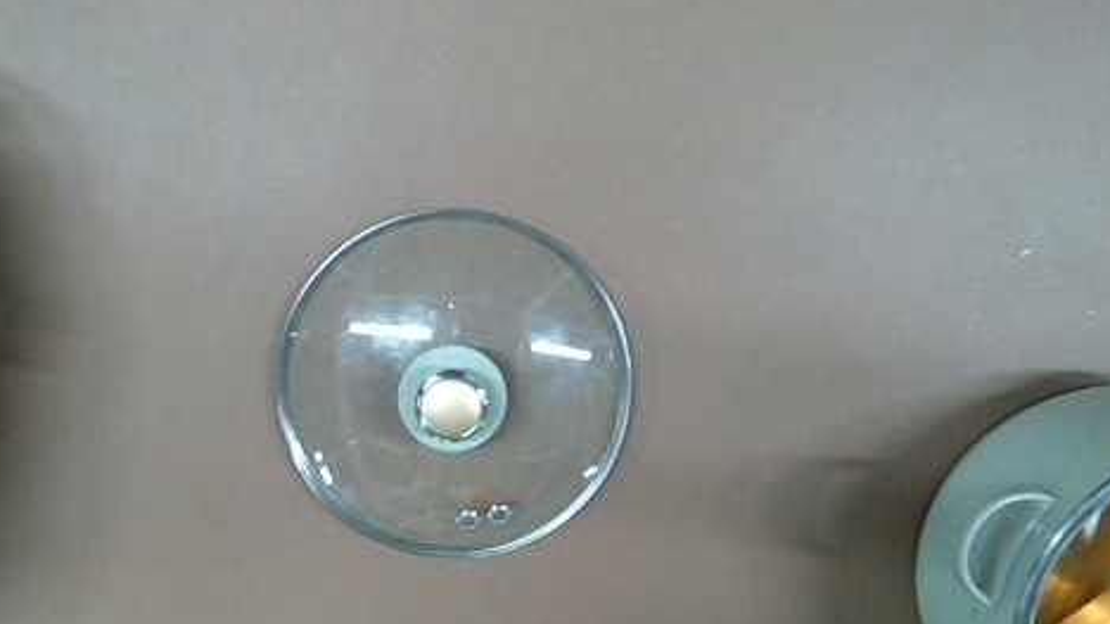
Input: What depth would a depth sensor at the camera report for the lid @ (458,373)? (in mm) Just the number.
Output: 579
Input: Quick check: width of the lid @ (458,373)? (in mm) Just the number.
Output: 236
